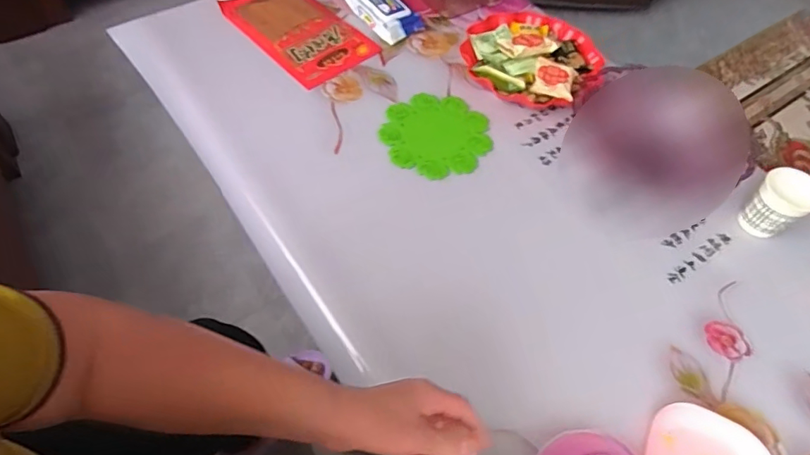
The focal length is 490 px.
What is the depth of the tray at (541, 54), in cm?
84.0
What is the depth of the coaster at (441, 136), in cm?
77.0
